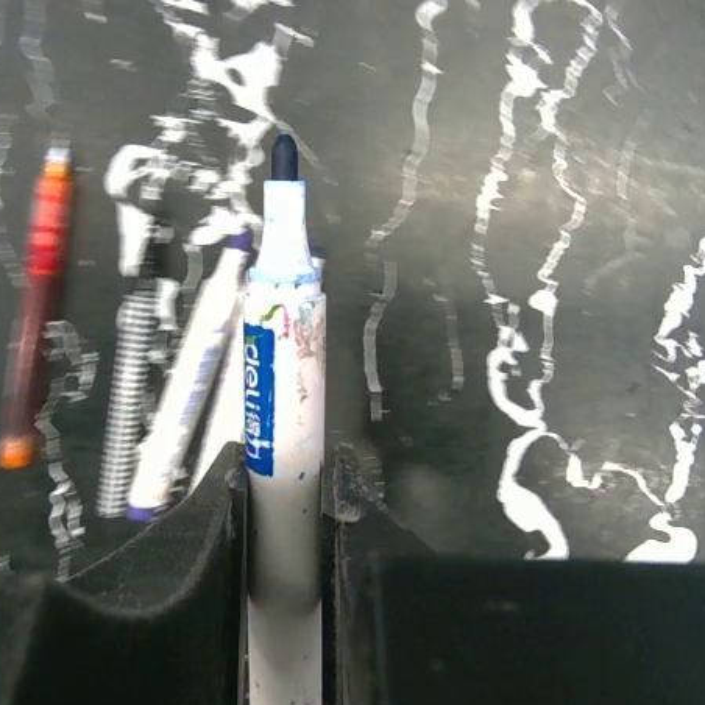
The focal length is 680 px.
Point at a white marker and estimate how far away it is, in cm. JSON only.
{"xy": [283, 300], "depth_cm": 11.7}
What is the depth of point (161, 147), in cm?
23.6
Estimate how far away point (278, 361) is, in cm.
11.8
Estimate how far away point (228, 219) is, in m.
0.23
